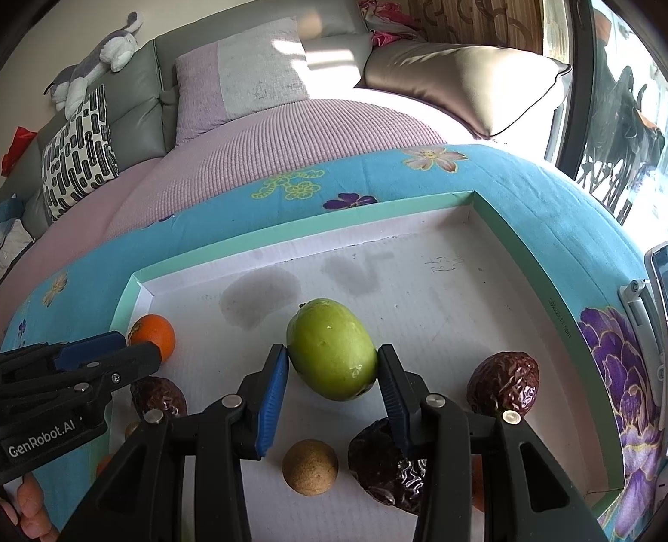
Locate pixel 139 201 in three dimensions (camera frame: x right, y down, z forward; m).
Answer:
(-0.351, -0.132, 0.372)

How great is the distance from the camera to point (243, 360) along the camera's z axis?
147 millimetres

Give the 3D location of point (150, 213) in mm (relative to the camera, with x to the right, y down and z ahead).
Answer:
(-290, -96, 337)

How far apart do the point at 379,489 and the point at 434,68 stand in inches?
26.10

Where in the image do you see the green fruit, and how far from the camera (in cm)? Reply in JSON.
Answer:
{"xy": [332, 348], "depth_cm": 10.4}

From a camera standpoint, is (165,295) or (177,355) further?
(165,295)

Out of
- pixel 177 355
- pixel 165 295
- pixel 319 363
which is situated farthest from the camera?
pixel 165 295

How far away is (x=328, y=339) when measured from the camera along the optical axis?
10.6 cm

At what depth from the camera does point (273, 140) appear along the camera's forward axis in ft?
1.245

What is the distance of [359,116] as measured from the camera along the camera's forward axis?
1.302 feet

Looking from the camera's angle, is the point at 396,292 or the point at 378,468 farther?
the point at 396,292

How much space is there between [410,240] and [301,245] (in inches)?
3.20

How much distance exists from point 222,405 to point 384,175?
0.257m

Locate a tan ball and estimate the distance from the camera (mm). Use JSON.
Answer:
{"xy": [311, 467], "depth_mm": 85}

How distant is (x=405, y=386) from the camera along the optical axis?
0.082m

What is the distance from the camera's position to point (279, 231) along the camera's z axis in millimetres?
184

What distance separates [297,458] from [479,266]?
16.4 cm

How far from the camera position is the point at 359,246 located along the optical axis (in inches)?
7.67

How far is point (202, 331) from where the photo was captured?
0.165 m
